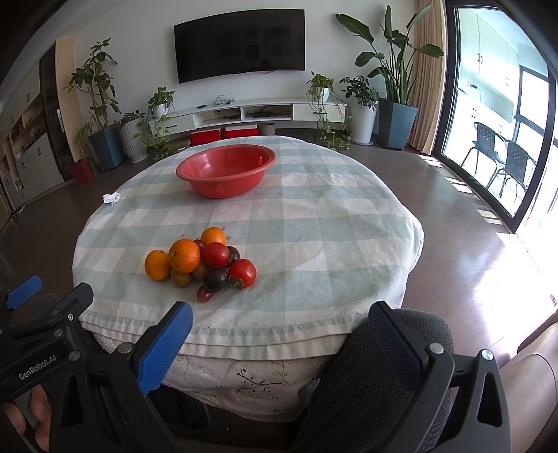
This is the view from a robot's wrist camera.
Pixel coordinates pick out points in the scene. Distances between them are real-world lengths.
**Question:** Measure how far the point at (313, 357) and the point at (146, 150) are from each other. No need to be exact.
**Answer:** 2.7 m

**Question:** The point at (146, 150) — depth? No need to be exact.
**Answer:** 2.0 m

**Question:** Along the optical axis, what's the offset from the point at (301, 258) to the point at (125, 136)? No need to be exact.
**Answer:** 1.4 m

**Question:** So how far away from us is the point at (320, 117) in this picture? No need to be exact.
**Answer:** 1.8 m

**Question:** Report the depth value at the point at (313, 357). No need to be exact.
**Answer:** 0.2 m

**Question:** I'm wondering how far the point at (125, 136) is from the point at (320, 117). No need to be exact.
**Answer:** 2.1 m

**Question:** What is the distance between the camera and the point at (440, 154)? No need to be exact.
**Answer:** 1.9 m

